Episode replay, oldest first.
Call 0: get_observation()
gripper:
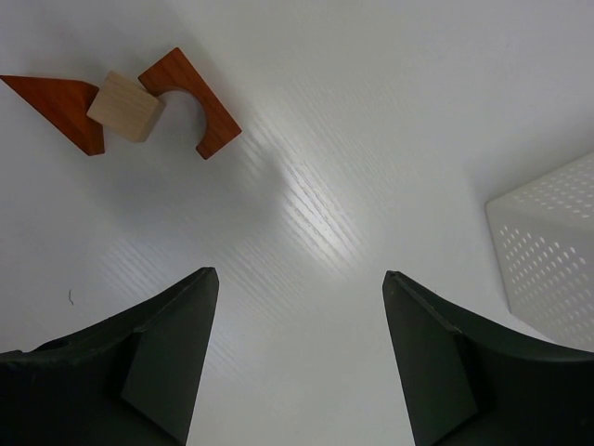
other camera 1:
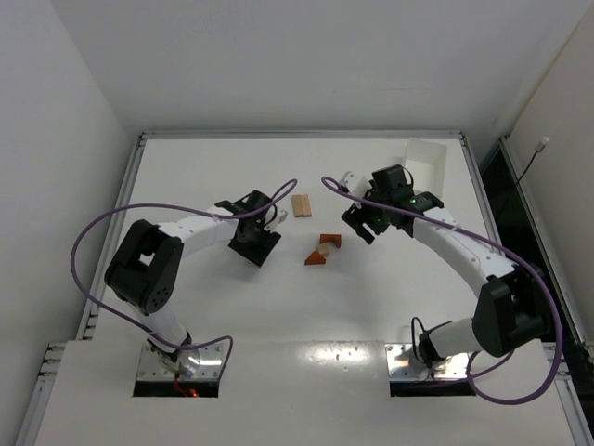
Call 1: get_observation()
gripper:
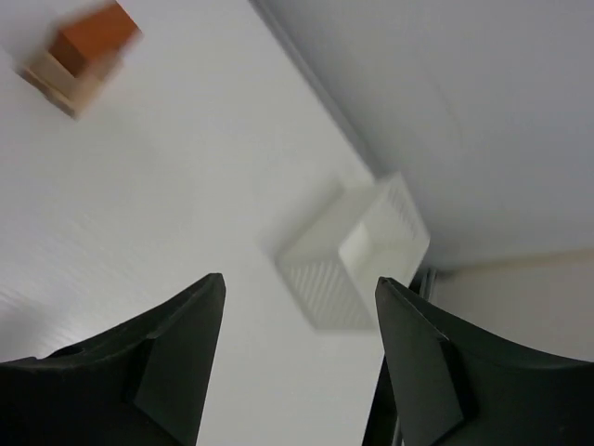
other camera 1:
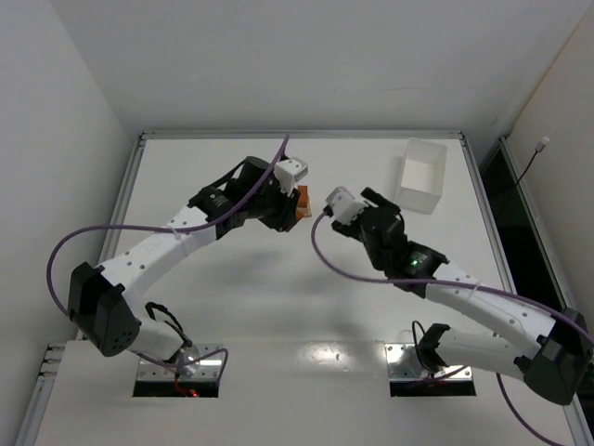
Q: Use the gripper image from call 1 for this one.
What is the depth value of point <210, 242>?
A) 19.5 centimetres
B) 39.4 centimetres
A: B
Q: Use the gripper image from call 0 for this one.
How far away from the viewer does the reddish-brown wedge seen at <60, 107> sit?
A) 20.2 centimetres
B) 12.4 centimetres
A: A
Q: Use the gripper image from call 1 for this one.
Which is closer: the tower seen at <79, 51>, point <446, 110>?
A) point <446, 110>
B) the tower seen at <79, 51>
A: B
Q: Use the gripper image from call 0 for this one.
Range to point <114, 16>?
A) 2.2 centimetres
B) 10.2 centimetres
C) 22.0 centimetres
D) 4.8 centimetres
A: C
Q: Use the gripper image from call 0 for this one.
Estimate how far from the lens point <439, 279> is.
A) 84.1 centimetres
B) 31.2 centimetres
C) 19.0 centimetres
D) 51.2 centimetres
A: B
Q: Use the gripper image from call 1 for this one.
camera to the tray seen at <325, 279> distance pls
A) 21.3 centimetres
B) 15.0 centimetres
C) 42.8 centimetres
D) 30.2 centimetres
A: C
